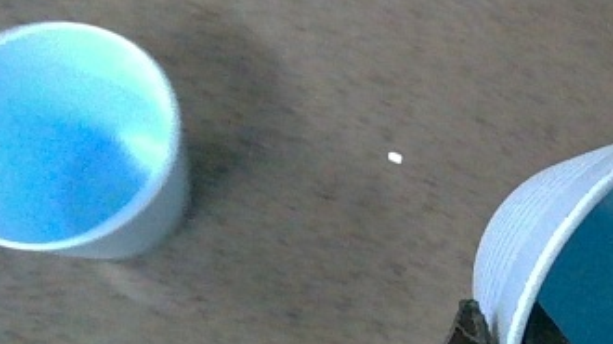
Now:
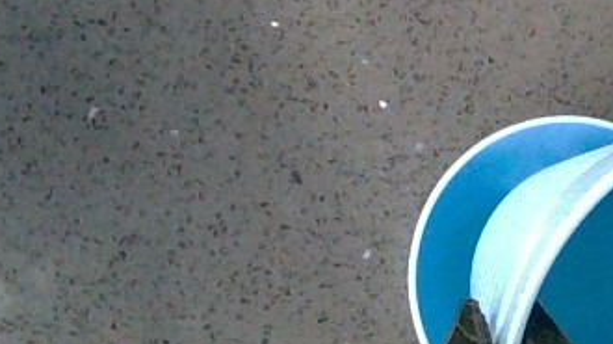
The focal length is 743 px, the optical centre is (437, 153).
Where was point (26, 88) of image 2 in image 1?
out of view
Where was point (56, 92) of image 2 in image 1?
out of view
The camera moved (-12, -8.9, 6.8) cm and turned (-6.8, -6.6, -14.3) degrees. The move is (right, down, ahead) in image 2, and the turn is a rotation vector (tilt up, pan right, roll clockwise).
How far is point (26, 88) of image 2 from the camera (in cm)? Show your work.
In image 1: out of view, so can't triangulate
Depth by eye ≈ 24.1 cm
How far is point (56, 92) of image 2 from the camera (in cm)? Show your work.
In image 1: out of view, so can't triangulate
Depth by eye ≈ 24.1 cm
